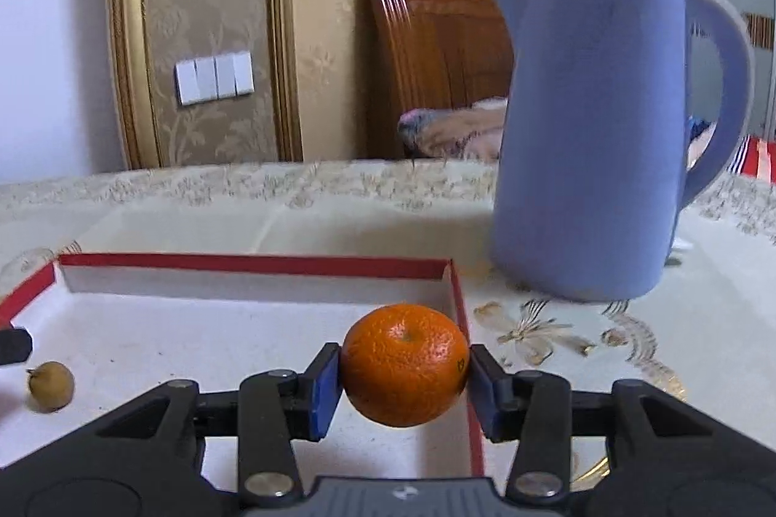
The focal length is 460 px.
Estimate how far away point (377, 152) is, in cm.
124.5
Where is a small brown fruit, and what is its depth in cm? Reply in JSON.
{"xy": [50, 386], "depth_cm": 19.6}
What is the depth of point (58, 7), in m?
0.667
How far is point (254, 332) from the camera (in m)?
0.276
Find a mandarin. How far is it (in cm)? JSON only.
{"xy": [405, 364], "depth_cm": 12.3}
